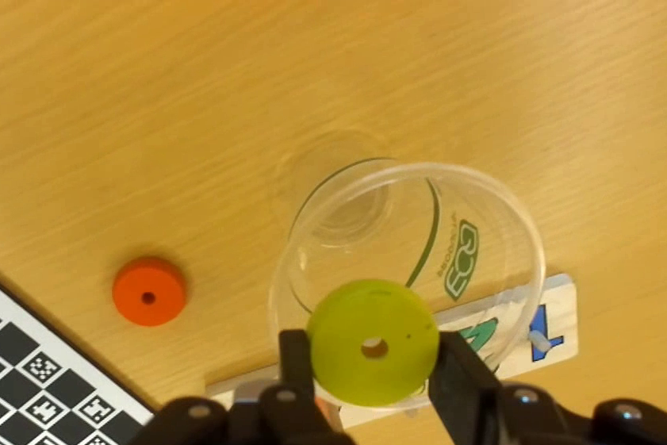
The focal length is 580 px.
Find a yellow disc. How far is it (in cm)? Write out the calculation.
Location: (371, 327)
Opposite edges: (311, 343), (438, 343)
Apparent span = 438 − 311 = 127 px
Real span ≈ 3.5 cm
Depth = focal length × real span / apparent span = 580 × 3.5 / 127 = 16.0 cm
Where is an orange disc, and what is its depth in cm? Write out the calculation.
Location: (149, 288)
Opposite edges: (113, 291), (185, 291)
Apparent span = 185 − 113 = 72 px
Real span ≈ 3.6 cm
Depth = focal length × real span / apparent span = 580 × 3.6 / 72 = 29.0 cm
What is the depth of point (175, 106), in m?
0.261
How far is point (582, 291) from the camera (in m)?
0.335
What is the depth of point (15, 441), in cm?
33.4
